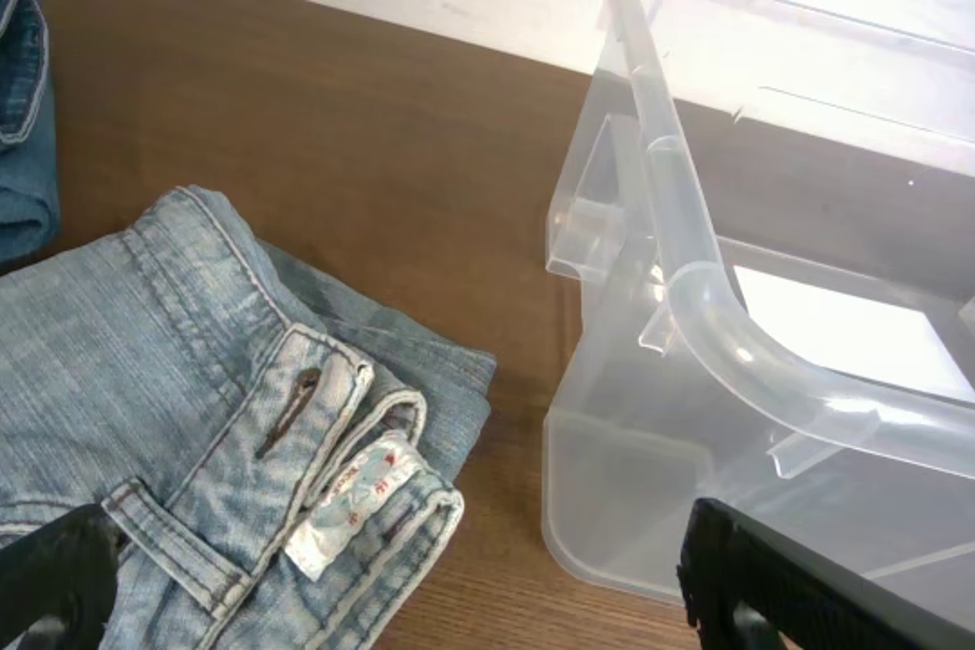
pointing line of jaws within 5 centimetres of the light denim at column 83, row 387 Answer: No
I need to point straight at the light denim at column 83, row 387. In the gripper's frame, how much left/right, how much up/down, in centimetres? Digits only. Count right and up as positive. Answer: -10.4, -3.0
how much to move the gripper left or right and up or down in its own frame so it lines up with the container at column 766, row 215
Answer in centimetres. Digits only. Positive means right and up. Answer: 22.9, -2.7
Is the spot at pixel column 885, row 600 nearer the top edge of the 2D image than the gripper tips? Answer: No
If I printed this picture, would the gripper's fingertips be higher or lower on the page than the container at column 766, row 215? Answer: Lower
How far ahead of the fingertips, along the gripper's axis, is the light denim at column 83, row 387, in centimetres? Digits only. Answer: 9.1
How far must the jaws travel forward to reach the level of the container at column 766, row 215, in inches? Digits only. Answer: 11.5
